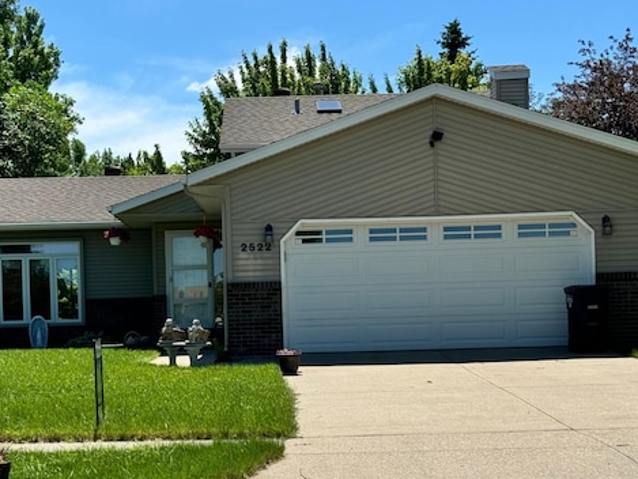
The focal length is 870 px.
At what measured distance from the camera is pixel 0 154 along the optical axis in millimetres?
31179

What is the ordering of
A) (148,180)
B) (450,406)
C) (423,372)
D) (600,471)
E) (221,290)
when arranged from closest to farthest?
1. (600,471)
2. (450,406)
3. (423,372)
4. (221,290)
5. (148,180)

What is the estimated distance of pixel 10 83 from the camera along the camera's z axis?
1400 inches

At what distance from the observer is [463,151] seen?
1470 cm

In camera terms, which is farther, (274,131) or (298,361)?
(274,131)

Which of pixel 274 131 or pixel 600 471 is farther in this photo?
pixel 274 131

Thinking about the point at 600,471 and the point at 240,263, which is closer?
the point at 600,471

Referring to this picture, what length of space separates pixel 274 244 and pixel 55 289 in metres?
7.57

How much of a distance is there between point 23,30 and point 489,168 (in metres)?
39.6

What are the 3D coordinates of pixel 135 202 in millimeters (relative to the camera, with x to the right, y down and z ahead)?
(-3549, -723, 16659)

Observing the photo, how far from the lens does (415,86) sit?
4301 cm

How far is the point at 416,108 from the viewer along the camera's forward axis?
48.4 ft

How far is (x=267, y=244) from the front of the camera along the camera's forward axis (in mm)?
14540

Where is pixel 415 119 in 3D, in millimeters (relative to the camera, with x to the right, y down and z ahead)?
(1630, -2035, 14750)

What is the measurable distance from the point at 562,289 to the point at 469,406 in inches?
230

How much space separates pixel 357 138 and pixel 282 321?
335 centimetres

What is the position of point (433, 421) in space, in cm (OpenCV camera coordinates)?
(117, 186, 892)

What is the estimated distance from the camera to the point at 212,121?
1638 inches

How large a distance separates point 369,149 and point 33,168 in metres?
20.6

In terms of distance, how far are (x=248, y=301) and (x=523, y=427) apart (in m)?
6.88

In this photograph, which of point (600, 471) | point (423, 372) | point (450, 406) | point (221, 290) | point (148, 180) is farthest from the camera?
point (148, 180)

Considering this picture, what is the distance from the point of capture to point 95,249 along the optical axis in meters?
20.0

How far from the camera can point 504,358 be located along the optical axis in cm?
1376
